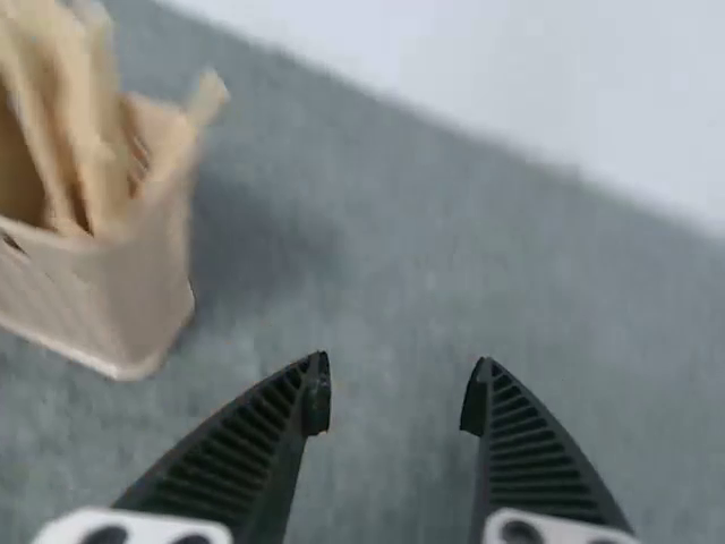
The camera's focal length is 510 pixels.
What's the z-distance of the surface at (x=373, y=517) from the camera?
Roughly 299 mm from the viewpoint.
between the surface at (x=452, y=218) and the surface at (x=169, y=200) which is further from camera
It's the surface at (x=452, y=218).
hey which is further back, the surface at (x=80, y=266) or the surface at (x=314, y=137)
The surface at (x=314, y=137) sits farther back.
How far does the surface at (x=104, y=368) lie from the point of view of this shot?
Around 304 mm.
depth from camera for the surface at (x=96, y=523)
The depth is 72 mm.
